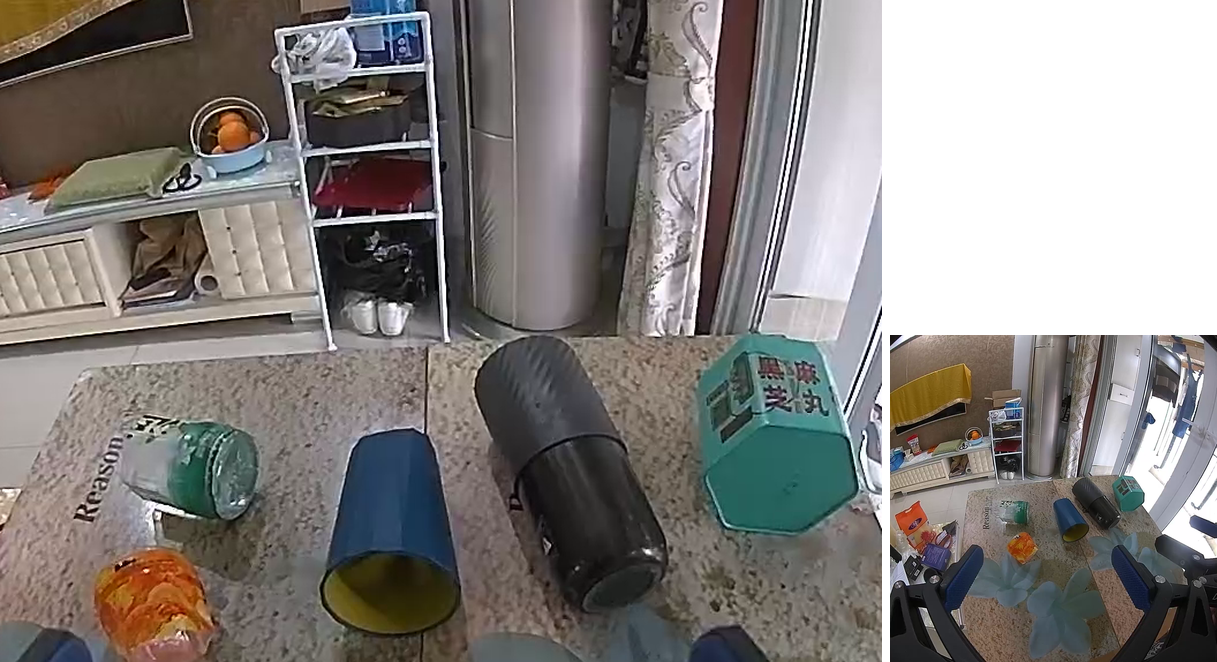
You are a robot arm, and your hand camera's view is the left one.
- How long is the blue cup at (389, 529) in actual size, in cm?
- 12.7 centimetres.
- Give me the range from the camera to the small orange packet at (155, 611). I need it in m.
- 0.367 metres.
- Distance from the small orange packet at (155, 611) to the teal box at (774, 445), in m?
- 0.369 metres.
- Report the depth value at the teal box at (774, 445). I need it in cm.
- 37.9 centimetres.
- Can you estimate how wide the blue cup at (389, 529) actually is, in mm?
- 68 millimetres.
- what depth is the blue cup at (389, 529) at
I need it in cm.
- 37.5 centimetres.
